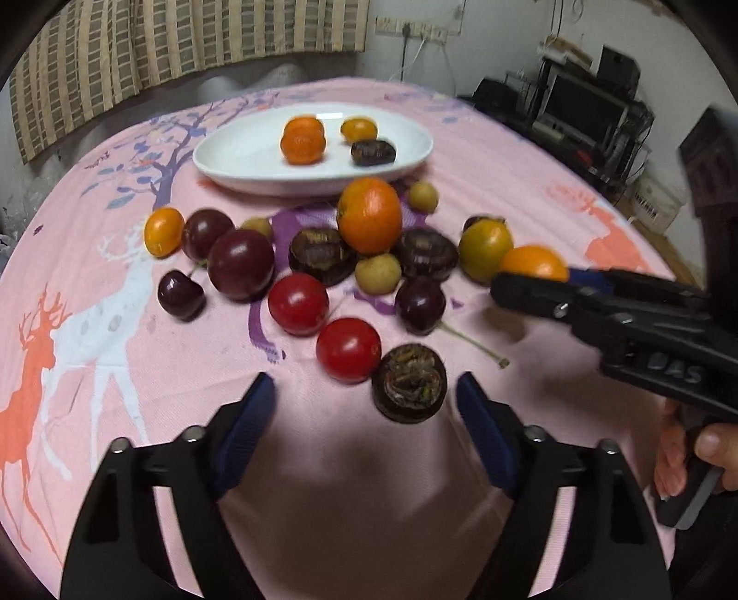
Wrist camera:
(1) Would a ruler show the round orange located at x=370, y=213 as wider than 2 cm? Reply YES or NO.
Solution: YES
